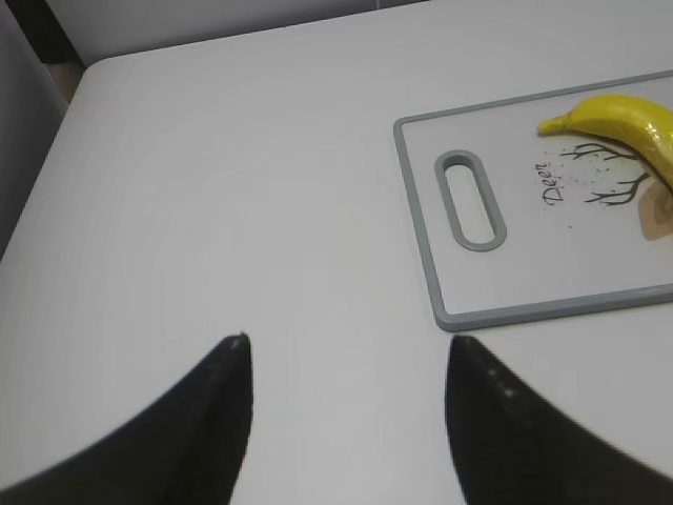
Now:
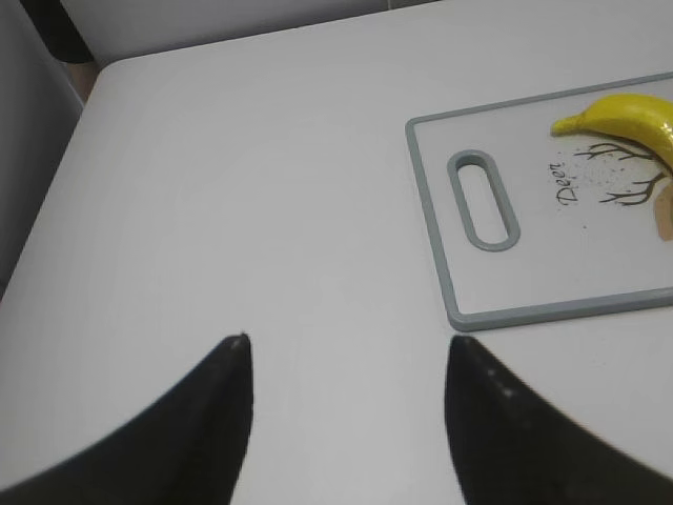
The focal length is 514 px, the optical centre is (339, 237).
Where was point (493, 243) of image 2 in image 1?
[480, 243]
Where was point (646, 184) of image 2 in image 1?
[630, 184]
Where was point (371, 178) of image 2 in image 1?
[359, 178]
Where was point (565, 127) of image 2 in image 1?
[551, 128]
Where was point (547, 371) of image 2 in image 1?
[533, 371]
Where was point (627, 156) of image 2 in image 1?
[612, 156]
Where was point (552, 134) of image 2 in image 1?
[539, 134]
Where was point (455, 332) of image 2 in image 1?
[445, 333]
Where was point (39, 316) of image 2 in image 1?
[22, 318]
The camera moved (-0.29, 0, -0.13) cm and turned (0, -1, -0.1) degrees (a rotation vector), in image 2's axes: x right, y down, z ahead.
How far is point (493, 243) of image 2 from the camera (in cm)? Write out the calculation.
Same point in image 1: (480, 243)
Lens distortion: small
Corrected for the turn = (480, 243) rotated by (0, 1, 0.1) degrees = (490, 243)
Parallax in x = 490 - 493 = -3 px, too small to triangulate
Depth ≈ 39.1 cm
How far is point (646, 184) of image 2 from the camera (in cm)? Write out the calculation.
Same point in image 1: (630, 184)
Lens distortion: small
Corrected for the turn = (630, 184) rotated by (0, 1, 0.1) degrees = (642, 184)
Parallax in x = 642 - 646 = -4 px, too small to triangulate
Depth ≈ 40.1 cm
